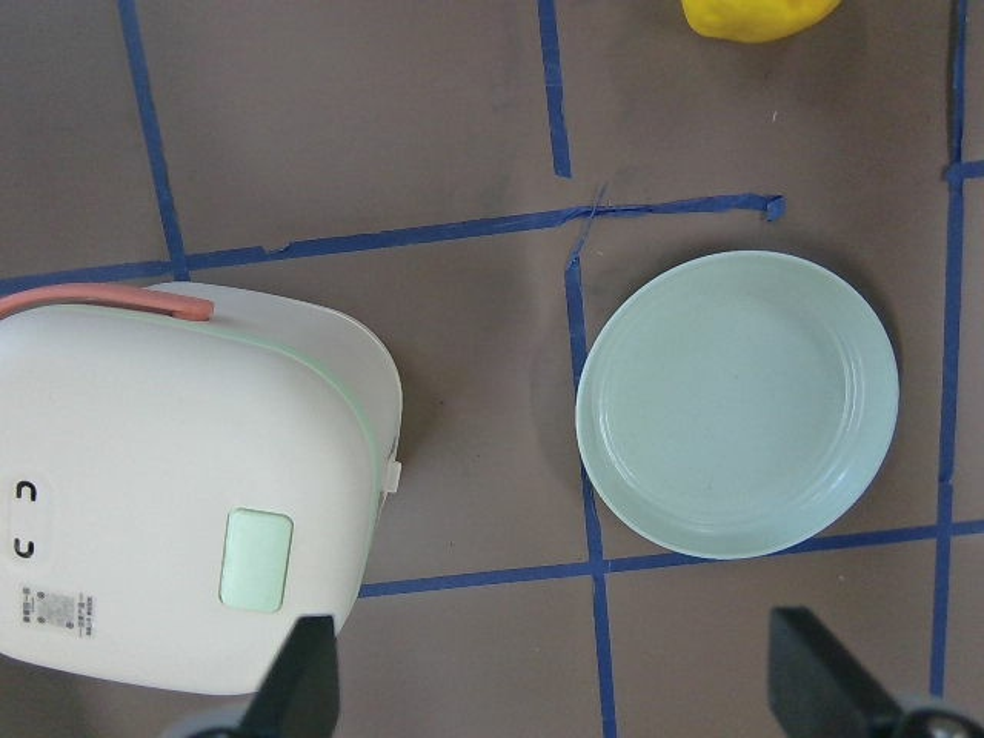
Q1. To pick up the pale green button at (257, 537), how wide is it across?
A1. 2.5 cm

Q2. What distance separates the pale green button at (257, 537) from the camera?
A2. 28.7 cm

